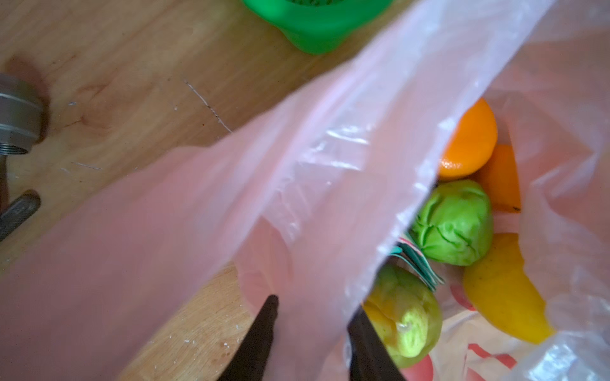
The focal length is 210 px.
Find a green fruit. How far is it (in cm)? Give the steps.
Location: (452, 229)
Endpoints: (434, 259), (481, 188)
Size in pixels = √((481 − 434)² + (259 − 188)²) = 85 px
Actual size ≈ 6.3 cm
Distance from the camera = focal length × actual size ÷ size in pixels = 210 × 6.3 ÷ 85 = 15.6 cm
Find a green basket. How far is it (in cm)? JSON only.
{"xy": [316, 24], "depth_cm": 12.7}
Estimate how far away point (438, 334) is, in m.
0.175
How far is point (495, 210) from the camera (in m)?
0.178
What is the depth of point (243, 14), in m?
0.223
